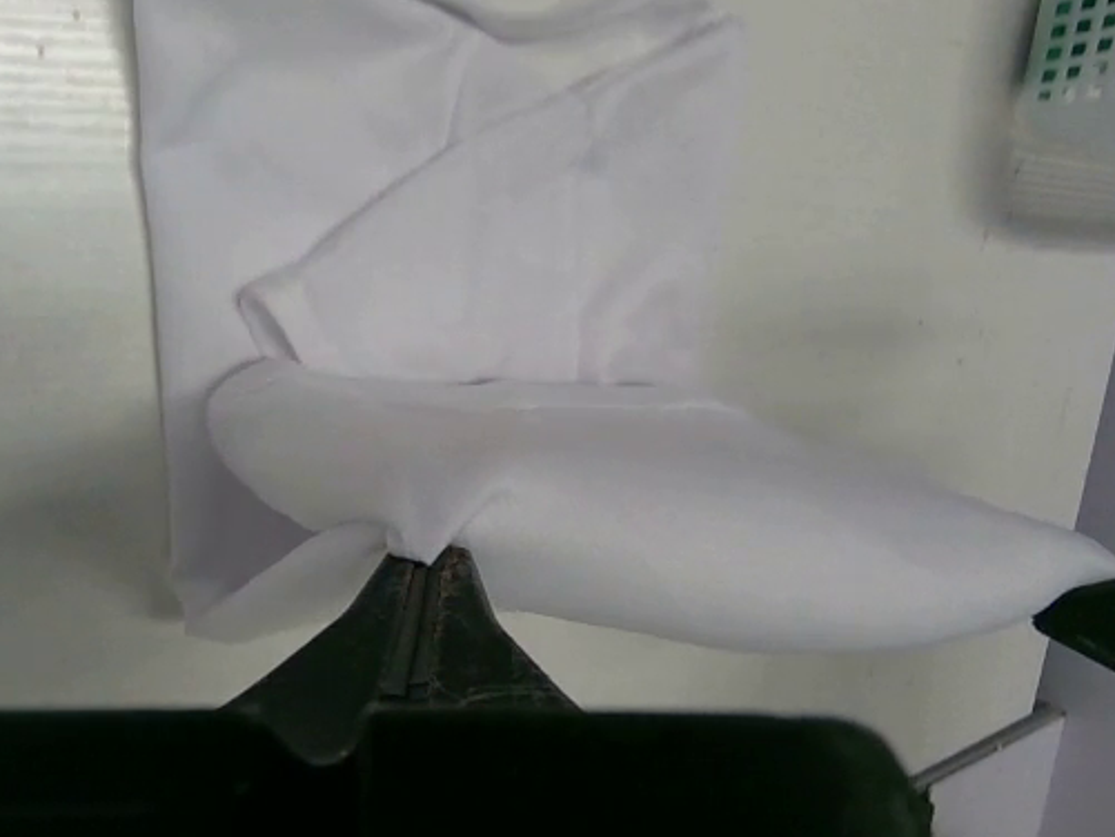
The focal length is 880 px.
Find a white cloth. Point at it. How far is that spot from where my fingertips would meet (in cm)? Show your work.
Where the fingertips would meet: pixel (432, 565), depth ≈ 14.9 cm
White cloth: pixel (626, 508), depth ≈ 16.8 cm
Forward = object depth − fingertip depth = 16.8 − 14.9 = 1.9 cm
Right of the fingertips ≈ 3.7 cm
Down from the fingertips ≈ -0.9 cm
Straight-line distance = √(forward² + right² + down²) = √(1.9² + 3.7² + (-0.9)²) = 4.3 cm
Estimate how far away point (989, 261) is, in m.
0.498
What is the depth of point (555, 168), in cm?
33.2
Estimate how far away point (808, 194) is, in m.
0.406
